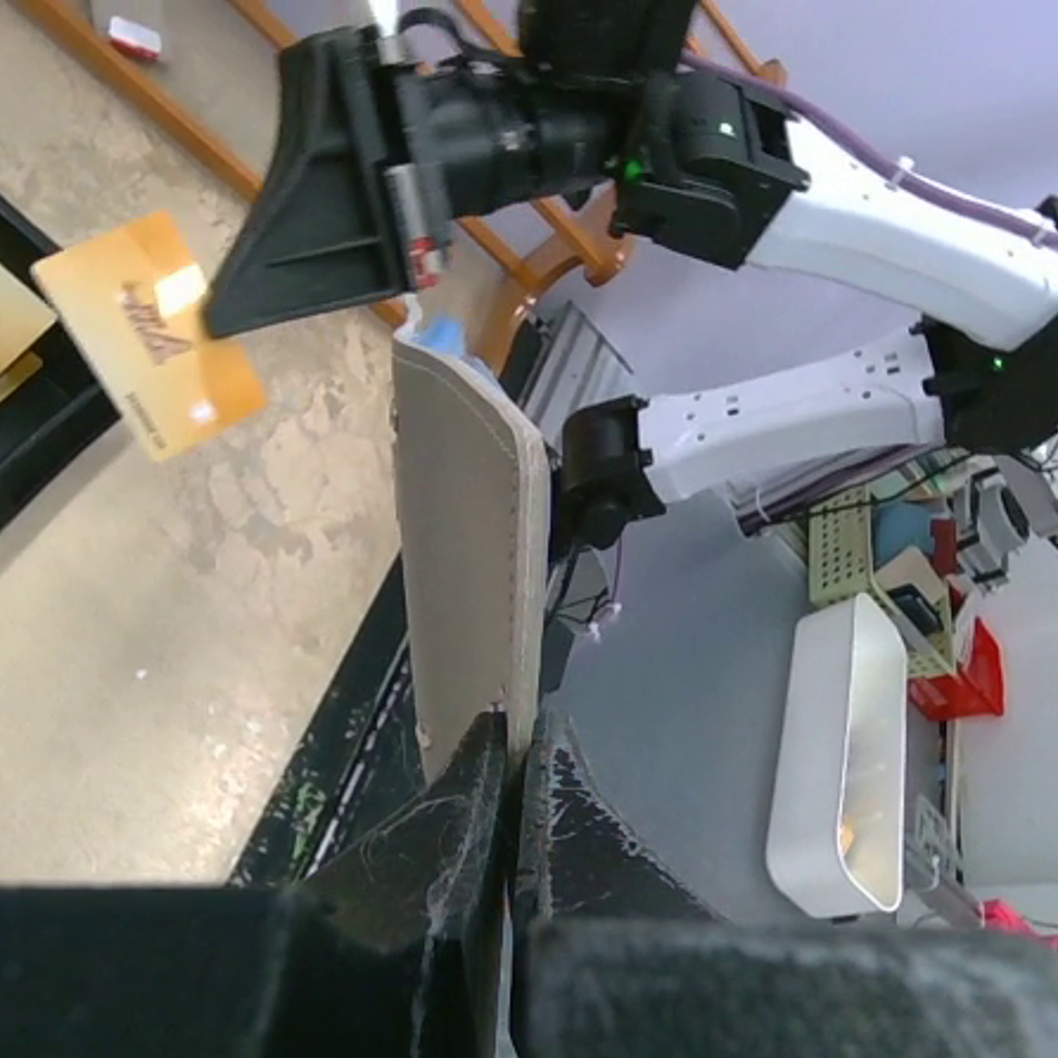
Check whether the width of the orange-gold credit card located at <126, 290> is under 3 centimeters. (yes/no) no
Please tell me the depth of the orange-gold credit card located at <126, 290> as seen from the camera. I need it in centimetres. approximately 35.2 centimeters
